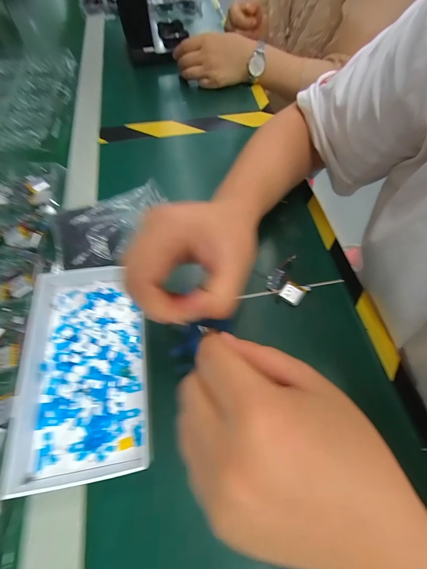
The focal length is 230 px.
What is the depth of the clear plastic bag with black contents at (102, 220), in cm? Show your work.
Edge pixels: (53, 240), (166, 199)
Physical size ≈ 14.6 cm
Size in the image = √((166 - 53)² + (240 - 199)²) = 120 px
Distance from the camera = focal length · physical size / size in the image = 230 · 14.6 / 120 = 28.0 cm
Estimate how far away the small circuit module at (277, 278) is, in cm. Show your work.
Edge pixels: (276, 268), (276, 291)
Physical size ≈ 2.6 cm
Size in the image = 291 - 268 = 23 px
Distance from the camera = focal length · physical size / size in the image = 230 · 2.6 / 23 = 26.0 cm
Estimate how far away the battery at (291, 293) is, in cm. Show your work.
Edge pixels: (307, 287), (293, 306)
Physical size ≈ 2.6 cm
Size in the image = √((307 - 293)² + (306 - 287)²) = 24 px
Distance from the camera = focal length · physical size / size in the image = 230 · 2.6 / 24 = 24.9 cm
